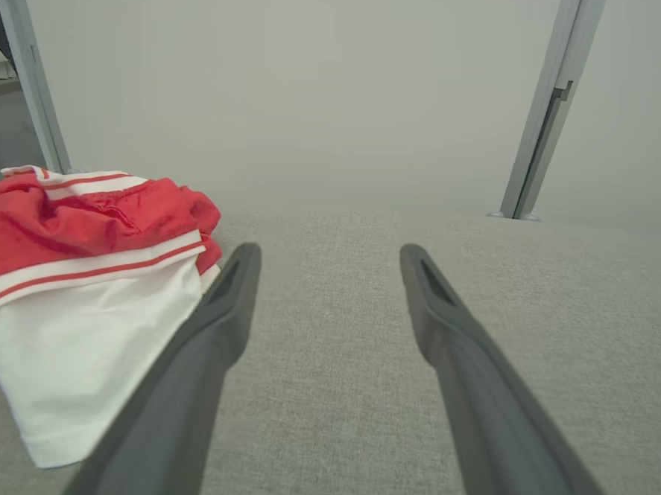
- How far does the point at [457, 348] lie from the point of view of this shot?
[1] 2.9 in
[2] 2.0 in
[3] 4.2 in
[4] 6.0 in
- 1
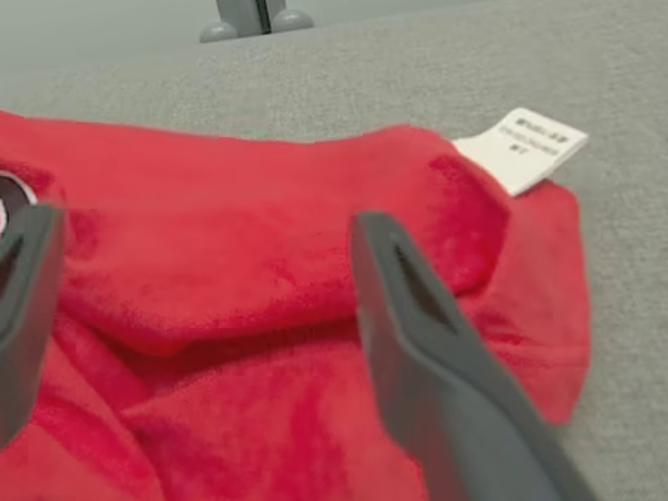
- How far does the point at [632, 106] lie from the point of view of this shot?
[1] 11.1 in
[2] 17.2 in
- 1
